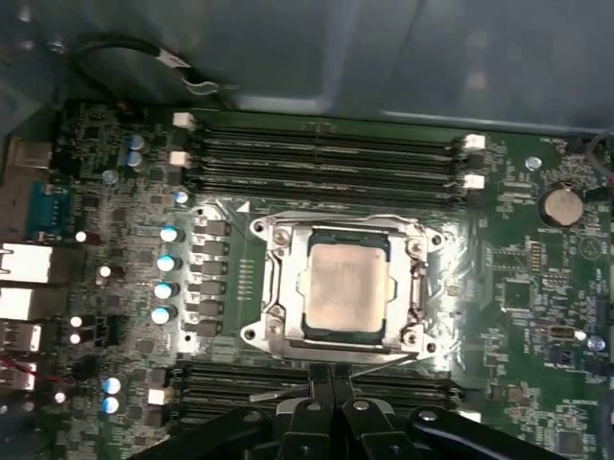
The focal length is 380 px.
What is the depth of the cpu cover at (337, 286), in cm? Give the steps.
True size ≈ 8.3 cm
Endpoints: (264, 280), (426, 294)
Size in the image = √((426 − 264)² + (294 − 280)²) = 163 px
Distance from the camera = focal length × true size ÷ size in the image = 380 × 8.3 ÷ 163 = 19.3 cm
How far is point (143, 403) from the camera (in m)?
0.19
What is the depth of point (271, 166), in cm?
20.2
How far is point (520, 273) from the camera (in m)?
0.20
